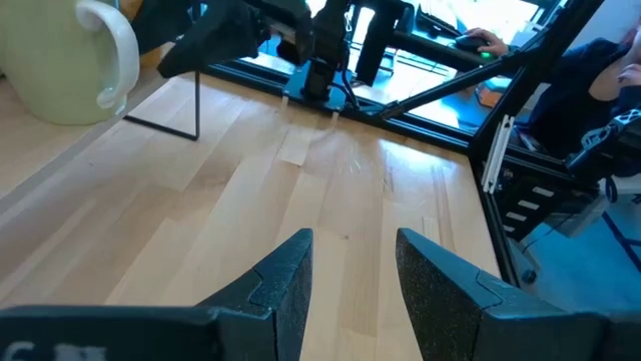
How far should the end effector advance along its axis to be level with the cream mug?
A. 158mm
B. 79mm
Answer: A. 158mm
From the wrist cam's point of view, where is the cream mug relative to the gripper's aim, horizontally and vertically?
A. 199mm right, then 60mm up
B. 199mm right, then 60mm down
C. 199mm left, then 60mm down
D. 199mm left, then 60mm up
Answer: D. 199mm left, then 60mm up
